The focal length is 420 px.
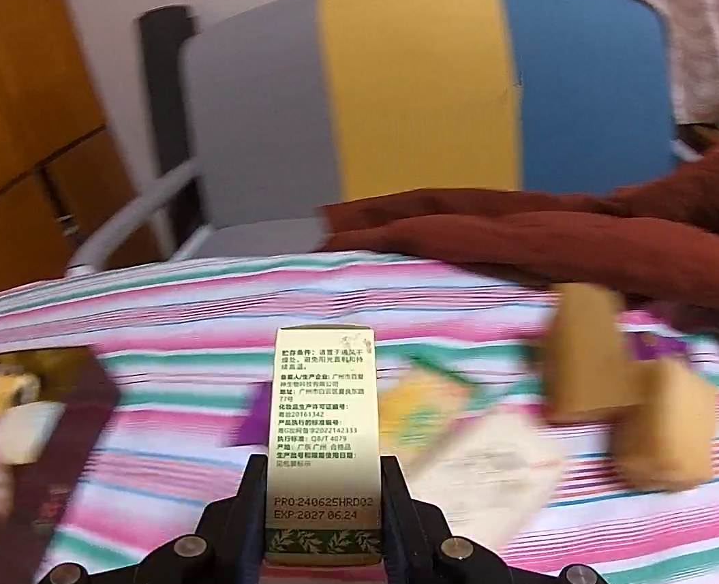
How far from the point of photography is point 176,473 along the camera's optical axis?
0.24m

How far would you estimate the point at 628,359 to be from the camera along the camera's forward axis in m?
0.21

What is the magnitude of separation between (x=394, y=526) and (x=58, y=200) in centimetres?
136.4

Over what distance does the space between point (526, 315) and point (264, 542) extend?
0.28m

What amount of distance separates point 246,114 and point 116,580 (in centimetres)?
98.8

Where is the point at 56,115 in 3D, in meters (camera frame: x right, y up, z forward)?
(-0.923, 0.611, 0.990)

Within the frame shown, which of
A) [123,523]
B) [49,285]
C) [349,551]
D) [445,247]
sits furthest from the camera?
[49,285]

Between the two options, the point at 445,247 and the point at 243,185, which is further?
the point at 243,185

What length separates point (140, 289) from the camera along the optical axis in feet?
1.49

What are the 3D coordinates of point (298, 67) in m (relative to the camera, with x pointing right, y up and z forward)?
(-0.119, 0.500, 0.821)

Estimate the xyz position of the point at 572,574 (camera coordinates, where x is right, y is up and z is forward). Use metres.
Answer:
(0.043, -0.051, 0.059)

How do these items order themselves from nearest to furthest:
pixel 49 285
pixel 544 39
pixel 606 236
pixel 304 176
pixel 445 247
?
1. pixel 606 236
2. pixel 445 247
3. pixel 49 285
4. pixel 544 39
5. pixel 304 176

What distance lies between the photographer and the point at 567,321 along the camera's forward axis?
232 mm

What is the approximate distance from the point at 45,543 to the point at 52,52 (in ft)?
4.71

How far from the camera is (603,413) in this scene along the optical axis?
207mm

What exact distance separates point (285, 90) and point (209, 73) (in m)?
0.21

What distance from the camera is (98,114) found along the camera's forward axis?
1.17 m

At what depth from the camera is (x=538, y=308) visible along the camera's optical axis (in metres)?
0.32

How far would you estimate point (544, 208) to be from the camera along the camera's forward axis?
0.44 meters

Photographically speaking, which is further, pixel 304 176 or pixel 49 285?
pixel 304 176

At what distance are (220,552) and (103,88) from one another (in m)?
1.60

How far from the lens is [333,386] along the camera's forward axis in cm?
11.0

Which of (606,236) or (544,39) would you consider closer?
(606,236)
